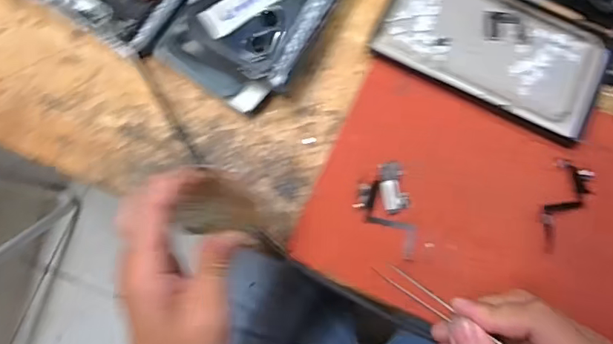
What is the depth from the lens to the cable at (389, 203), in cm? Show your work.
Edges: (384, 162), (406, 260)
Real size across the line of sight: about 7.4 cm
Size in pixels = sqrt((406 - 384)^2 + (260 - 162)^2) = 100 px
Focal length: about 520 px
Depth = focal length * real size / size in pixels = 520 * 7.4 / 100 = 38.5 cm
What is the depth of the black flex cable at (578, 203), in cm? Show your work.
Edges: (577, 166), (548, 251)
Real size across the line of sight: about 6.7 cm
Size in pixels = sqrt((577 - 548)^2 + (251 - 166)^2) = 90 px
Depth = focal length * real size / size in pixels = 520 * 6.7 / 90 = 38.7 cm
